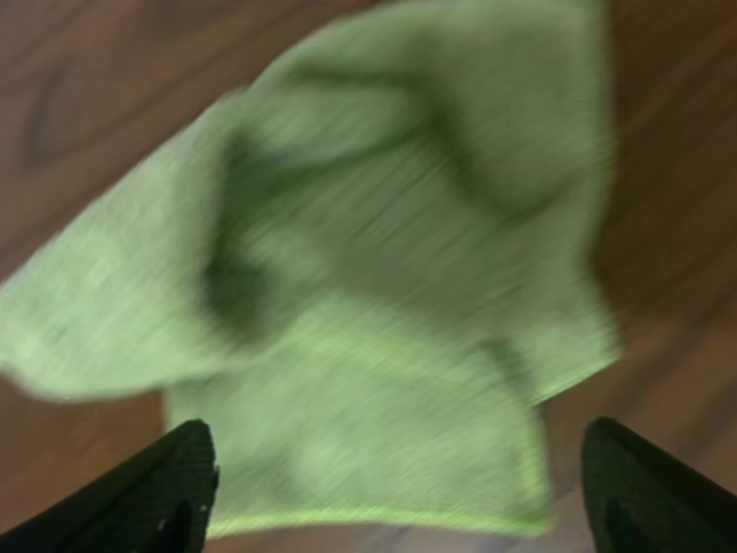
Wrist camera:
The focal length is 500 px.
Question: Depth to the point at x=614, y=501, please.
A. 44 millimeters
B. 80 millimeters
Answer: B. 80 millimeters

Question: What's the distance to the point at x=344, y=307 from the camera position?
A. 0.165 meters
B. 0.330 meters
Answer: A. 0.165 meters

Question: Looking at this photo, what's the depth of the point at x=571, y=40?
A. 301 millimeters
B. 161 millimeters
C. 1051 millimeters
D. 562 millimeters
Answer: B. 161 millimeters

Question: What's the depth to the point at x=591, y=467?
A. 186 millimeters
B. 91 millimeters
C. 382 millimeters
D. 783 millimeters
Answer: B. 91 millimeters

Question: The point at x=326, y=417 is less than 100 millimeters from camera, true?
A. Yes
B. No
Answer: B. No

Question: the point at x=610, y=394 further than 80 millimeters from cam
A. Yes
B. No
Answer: A. Yes

